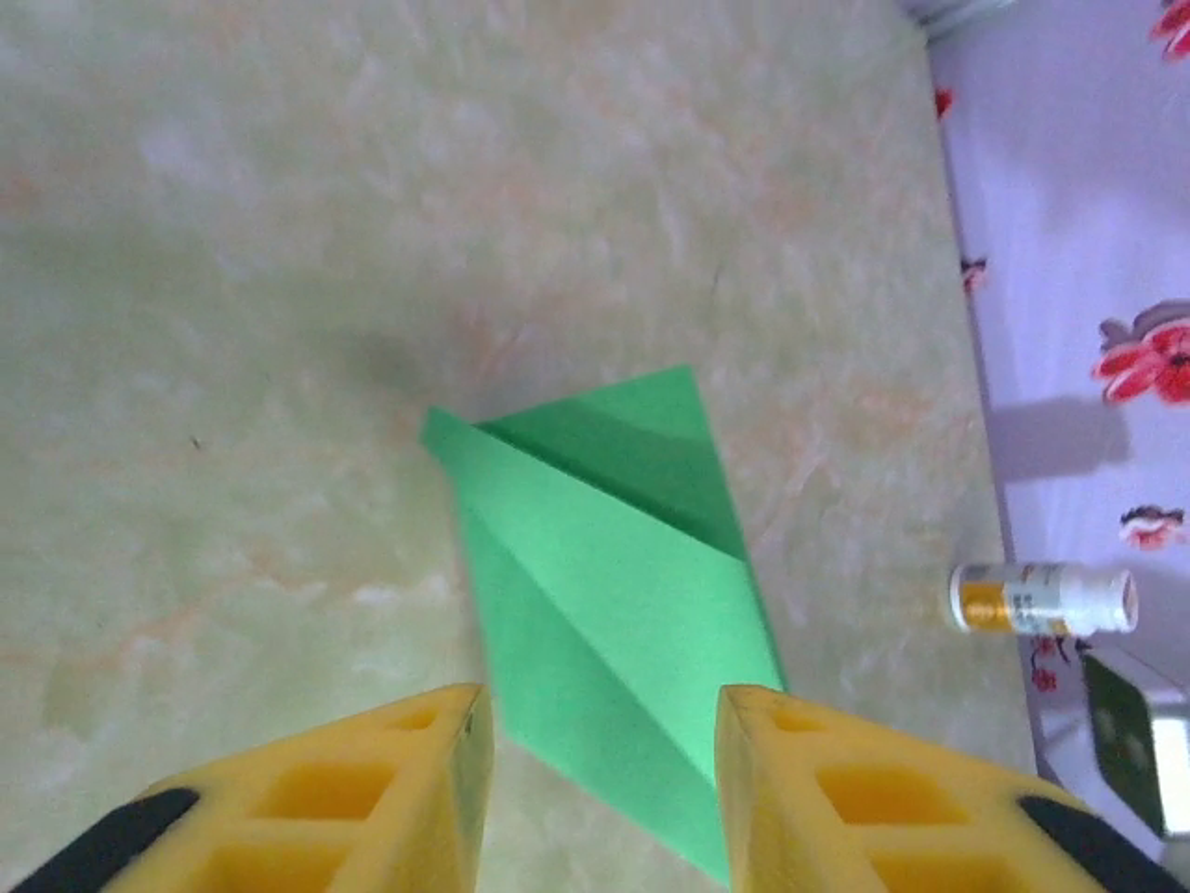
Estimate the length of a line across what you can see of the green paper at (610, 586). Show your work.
Real size: about 14.6 cm
Edges: (558, 403), (687, 857)
Size in the image = sqrt((687 - 558)^2 + (857 - 403)^2) = 472 px
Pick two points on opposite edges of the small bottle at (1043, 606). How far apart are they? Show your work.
Real size: about 4.7 cm
Edges: (1043, 564), (1043, 633)
Size in the image = 633 - 564 = 69 px
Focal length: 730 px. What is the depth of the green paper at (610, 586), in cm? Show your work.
Depth = focal length * real size / size in the image = 730 * 14.6 / 472 = 22.6 cm
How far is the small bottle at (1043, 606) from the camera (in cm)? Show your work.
Depth = focal length * real size / size in the image = 730 * 4.7 / 69 = 49.7 cm
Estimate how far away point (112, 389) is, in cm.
20.0
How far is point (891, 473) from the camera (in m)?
0.506
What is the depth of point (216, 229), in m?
0.225
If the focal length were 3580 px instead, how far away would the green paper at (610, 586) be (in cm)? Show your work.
Depth = focal length * real size / size in the image = 3580 * 14.6 / 472 = 110.7 cm
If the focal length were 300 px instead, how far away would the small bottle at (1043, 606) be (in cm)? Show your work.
Depth = focal length * real size / size in the image = 300 * 4.7 / 69 = 20.4 cm
